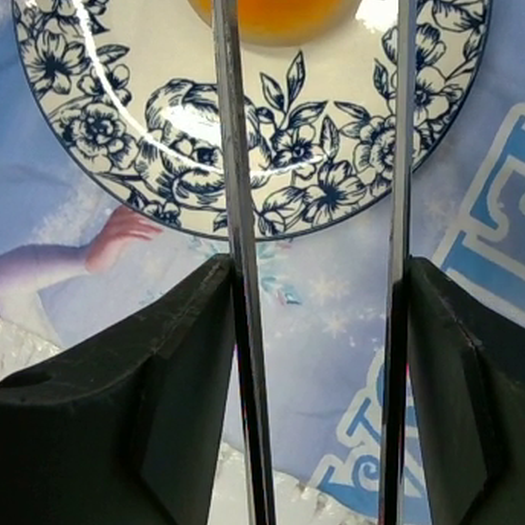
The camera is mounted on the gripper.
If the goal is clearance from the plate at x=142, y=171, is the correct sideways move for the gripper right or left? Right.
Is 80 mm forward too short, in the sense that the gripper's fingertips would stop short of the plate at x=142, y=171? Yes.
